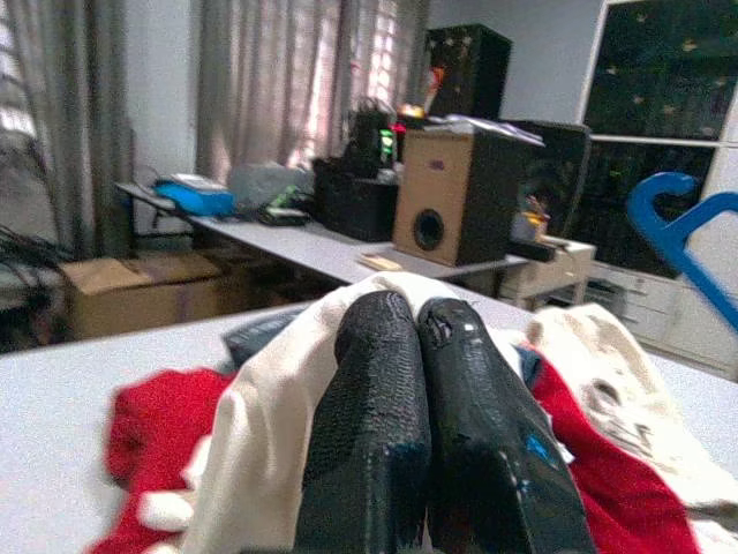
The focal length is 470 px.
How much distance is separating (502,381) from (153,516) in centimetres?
23.0

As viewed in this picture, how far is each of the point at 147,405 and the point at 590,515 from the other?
1.207 feet

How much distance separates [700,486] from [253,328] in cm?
43.7

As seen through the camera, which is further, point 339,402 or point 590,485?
point 590,485

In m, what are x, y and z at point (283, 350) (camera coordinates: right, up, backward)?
(-0.022, -0.017, -0.115)

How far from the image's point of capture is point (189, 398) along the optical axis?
1.322ft

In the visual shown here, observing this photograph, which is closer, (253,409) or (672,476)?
(253,409)

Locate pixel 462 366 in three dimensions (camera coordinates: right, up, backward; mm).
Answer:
(13, -12, -69)

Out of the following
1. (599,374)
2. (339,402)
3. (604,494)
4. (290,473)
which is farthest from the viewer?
(599,374)

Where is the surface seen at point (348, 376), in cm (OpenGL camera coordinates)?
(-0.3, -1.4, -6.8)

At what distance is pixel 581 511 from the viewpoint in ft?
0.199

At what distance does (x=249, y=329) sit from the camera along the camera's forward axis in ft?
1.632

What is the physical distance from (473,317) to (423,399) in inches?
0.99

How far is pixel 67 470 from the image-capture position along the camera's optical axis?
388mm

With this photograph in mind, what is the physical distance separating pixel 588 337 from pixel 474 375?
0.569m

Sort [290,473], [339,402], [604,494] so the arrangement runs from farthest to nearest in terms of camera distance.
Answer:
[604,494] > [290,473] > [339,402]

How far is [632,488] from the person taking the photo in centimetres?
34.3

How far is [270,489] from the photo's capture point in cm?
10.5

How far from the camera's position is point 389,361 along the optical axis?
6.7cm

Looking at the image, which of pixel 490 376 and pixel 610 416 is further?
pixel 610 416

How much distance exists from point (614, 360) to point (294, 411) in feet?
1.880

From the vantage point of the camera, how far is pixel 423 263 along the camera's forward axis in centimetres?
118.4

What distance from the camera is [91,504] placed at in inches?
14.05
